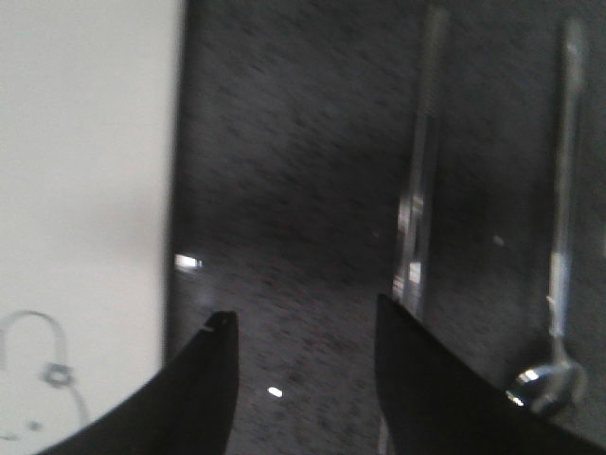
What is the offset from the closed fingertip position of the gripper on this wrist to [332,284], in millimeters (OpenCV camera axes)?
(10, -4, 71)

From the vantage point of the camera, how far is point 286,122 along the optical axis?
175 millimetres

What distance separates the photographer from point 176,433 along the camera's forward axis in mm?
67

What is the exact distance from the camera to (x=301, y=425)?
197mm

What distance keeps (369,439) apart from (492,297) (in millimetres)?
80

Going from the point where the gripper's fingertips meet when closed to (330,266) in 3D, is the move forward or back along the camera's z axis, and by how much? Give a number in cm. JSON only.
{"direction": "forward", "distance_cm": 7.0}

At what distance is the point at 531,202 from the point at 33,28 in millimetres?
196

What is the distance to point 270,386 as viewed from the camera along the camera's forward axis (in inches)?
7.58

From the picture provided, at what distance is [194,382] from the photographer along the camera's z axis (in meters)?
0.080

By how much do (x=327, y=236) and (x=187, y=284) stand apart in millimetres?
58

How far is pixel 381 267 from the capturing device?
0.189 metres

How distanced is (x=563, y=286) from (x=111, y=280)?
0.604ft

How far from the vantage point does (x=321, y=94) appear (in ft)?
0.574

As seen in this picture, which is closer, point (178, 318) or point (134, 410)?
point (134, 410)

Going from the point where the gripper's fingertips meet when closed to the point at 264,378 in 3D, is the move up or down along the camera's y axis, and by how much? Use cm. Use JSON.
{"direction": "down", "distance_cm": 3.4}

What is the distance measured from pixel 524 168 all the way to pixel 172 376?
161 millimetres

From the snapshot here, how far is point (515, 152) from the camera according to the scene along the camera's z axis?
0.186 m

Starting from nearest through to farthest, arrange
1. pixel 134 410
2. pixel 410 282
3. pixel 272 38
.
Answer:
pixel 134 410, pixel 272 38, pixel 410 282

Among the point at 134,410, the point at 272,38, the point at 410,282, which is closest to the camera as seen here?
the point at 134,410

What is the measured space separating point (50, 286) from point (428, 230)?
146mm

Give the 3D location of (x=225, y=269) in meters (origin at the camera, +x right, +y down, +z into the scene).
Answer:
(-0.029, 0.021, 0.182)

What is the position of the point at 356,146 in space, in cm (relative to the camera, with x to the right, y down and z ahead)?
(2.2, -2.7, 17.9)

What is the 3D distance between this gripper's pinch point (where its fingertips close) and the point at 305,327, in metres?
0.074

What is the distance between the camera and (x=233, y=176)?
17.6cm

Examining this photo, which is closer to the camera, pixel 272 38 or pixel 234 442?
pixel 272 38

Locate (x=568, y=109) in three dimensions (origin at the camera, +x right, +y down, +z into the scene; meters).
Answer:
(0.106, -0.042, 0.185)
